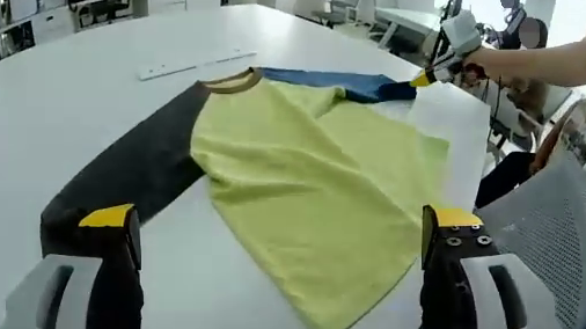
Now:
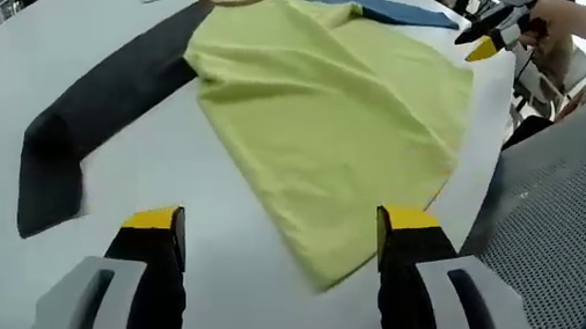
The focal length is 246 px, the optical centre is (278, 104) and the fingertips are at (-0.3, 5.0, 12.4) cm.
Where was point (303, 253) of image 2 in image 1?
[311, 319]
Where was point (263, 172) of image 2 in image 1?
[275, 262]
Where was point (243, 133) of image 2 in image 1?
[254, 231]
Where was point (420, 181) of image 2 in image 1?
[401, 254]
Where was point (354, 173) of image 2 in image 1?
[347, 257]
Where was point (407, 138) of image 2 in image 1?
[387, 223]
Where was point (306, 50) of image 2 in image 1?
[298, 147]
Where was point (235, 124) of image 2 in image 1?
[246, 223]
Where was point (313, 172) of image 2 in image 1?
[314, 259]
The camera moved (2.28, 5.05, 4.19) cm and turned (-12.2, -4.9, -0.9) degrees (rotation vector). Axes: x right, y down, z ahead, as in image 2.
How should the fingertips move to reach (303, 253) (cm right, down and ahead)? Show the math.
In image 1: (311, 319)
Lens distortion: too large to triangulate
Estimated depth: about 13.0 cm
Right of the camera: about 1.6 cm
Down from the camera: about 9.1 cm
From the fingertips = (right, down, depth) - fingertips = (1.6, 9.1, 13.0) - (-0.3, 5.0, 12.4) = (1.9, 4.1, 0.6) cm
Between the fingers? no
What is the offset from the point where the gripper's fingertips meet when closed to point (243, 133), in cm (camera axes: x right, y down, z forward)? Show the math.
In image 1: (254, 231)
Lens distortion: too large to triangulate
Estimated depth: about 19.5 cm
Right of the camera = (x - centre x) * depth / focal length = (243 - 278) * 19.5 / 246 = -2.8 cm
Down from the camera = (y - centre y) * depth / focal length = (133 - 104) * 19.5 / 246 = 2.3 cm
From the fingertips = (right, down, depth) - fingertips = (-2.8, 2.3, 19.5) - (-0.3, 5.0, 12.4) = (-2.5, -2.7, 7.1) cm
Between the fingers? no
